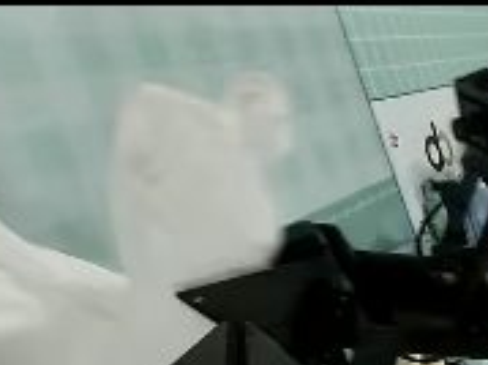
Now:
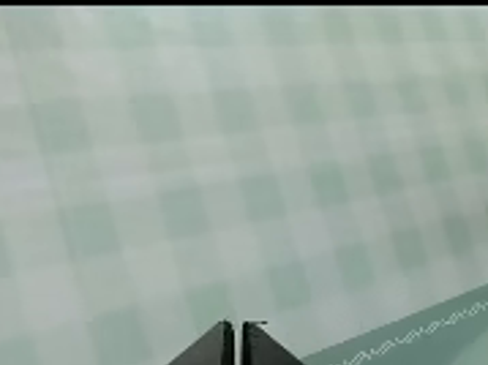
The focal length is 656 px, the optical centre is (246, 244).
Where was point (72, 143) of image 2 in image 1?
out of view
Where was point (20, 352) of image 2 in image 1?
out of view
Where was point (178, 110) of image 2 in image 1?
out of view
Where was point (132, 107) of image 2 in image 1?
out of view
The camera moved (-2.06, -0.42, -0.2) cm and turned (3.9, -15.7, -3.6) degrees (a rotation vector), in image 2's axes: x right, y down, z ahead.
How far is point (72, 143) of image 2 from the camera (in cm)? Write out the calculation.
Match in image 1: out of view, so can't triangulate
Depth ≈ 46.9 cm
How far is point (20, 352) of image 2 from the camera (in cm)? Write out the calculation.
Match in image 1: out of view, so can't triangulate
Depth ≈ 41.3 cm
